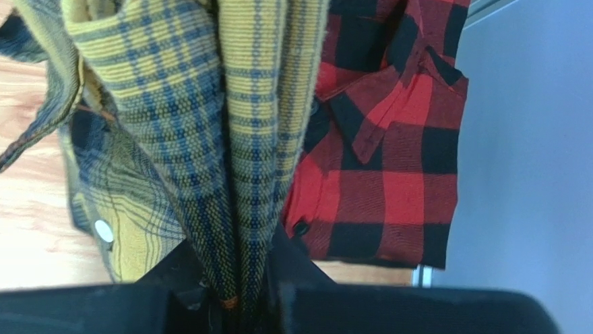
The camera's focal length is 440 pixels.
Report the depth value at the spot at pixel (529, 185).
That's 36.6 cm.
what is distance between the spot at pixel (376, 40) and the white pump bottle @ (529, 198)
I can't tell, because I don't see any white pump bottle.
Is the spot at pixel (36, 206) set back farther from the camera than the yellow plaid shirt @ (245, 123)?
yes
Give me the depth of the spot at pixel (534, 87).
Looks like 37.6 cm.
